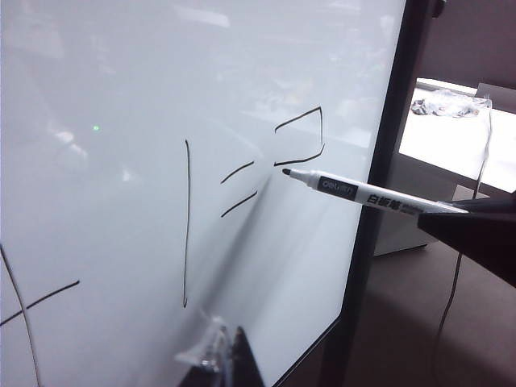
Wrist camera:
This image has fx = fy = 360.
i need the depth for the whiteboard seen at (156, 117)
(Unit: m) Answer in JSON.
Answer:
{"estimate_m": 0.193}
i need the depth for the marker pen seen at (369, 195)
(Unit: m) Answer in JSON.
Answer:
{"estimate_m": 0.261}
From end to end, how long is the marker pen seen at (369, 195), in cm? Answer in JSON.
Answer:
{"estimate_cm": 11.3}
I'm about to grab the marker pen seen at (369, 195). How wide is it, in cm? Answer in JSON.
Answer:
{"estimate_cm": 1.4}
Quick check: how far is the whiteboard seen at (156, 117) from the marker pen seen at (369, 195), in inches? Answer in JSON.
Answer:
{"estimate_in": 6.1}
